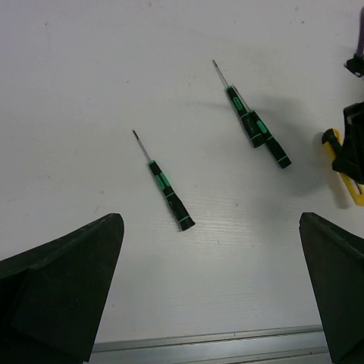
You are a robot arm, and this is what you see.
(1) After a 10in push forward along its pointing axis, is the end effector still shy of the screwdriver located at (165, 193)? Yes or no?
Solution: no
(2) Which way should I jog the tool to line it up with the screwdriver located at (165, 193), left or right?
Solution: Left, judging by the image.
